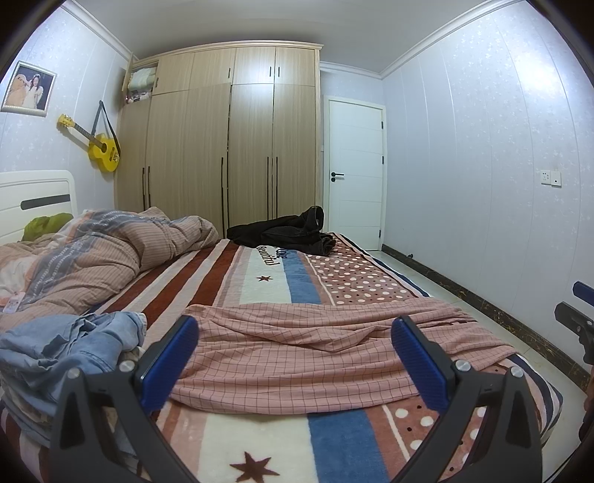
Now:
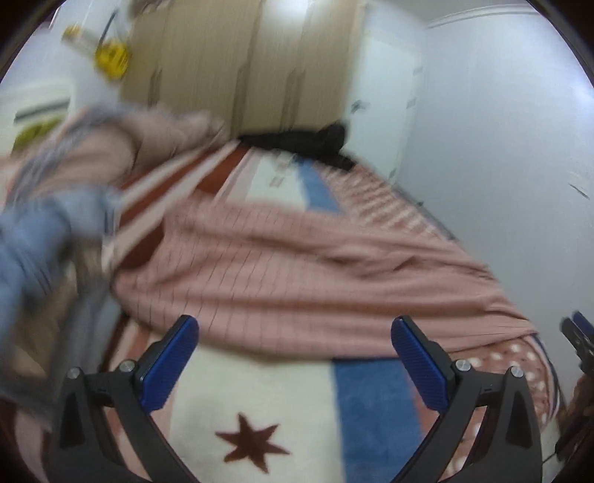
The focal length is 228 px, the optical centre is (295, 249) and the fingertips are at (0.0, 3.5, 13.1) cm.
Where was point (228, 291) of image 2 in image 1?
[232, 376]
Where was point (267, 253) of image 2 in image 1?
[258, 346]
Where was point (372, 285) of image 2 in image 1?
[340, 359]
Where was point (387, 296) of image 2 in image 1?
[352, 365]
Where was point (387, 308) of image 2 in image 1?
[350, 374]
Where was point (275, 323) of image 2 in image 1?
[266, 394]
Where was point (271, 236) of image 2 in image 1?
[260, 334]
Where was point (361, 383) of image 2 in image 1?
[330, 428]
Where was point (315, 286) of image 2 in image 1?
[294, 366]
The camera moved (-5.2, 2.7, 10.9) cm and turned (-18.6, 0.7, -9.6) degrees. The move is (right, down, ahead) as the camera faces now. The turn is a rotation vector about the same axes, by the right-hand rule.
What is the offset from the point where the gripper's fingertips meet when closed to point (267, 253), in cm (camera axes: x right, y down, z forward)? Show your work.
Match in image 1: (258, 346)
Lens distortion: too large to triangulate
Depth ≈ 31.9 cm
Right of the camera = (x − centre x) × depth / focal length = (267 − 295) × 31.9 / 228 = -3.9 cm
Down from the camera = (y − centre y) × depth / focal length = (253 − 249) × 31.9 / 228 = 0.6 cm
Offset = (right, down, depth) − fingertips = (-3.9, 0.6, 31.9) − (0.0, 3.5, 13.1) = (-3.9, -2.9, 18.8) cm
Between the fingers? no
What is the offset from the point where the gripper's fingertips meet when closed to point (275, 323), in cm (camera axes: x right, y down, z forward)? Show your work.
Match in image 1: (266, 394)
Lens distortion: too large to triangulate
Depth ≈ 21.2 cm
Right of the camera ≈ -1.9 cm
Down from the camera ≈ 7.1 cm
Offset = (right, down, depth) − fingertips = (-1.9, 7.1, 21.2) − (0.0, 3.5, 13.1) = (-1.9, 3.6, 8.1) cm
Between the fingers? no
